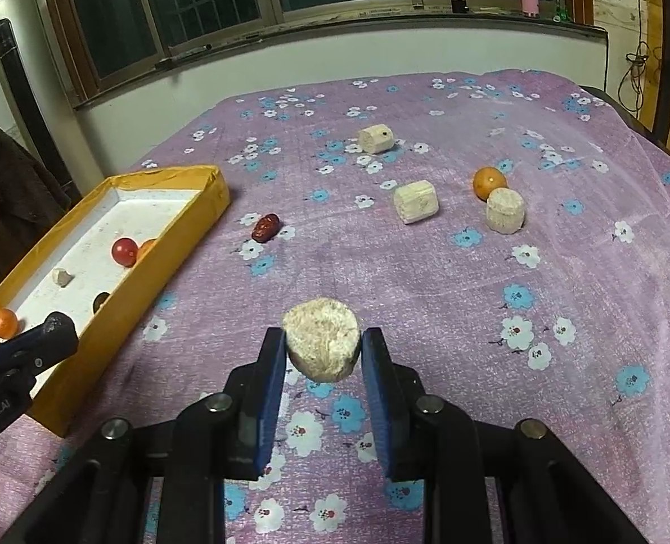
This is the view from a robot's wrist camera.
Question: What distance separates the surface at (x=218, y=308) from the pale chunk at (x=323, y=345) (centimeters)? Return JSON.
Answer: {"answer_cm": 15.9}

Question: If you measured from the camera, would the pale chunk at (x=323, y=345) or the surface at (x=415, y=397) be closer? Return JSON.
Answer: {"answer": "surface at (x=415, y=397)"}

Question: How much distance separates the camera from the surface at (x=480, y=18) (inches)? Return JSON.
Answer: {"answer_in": 35.1}

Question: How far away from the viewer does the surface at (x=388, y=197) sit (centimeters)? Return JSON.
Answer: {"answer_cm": 31.2}

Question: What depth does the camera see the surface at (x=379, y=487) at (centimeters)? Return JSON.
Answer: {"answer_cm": 14.3}

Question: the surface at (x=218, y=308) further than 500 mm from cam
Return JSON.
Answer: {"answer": false}

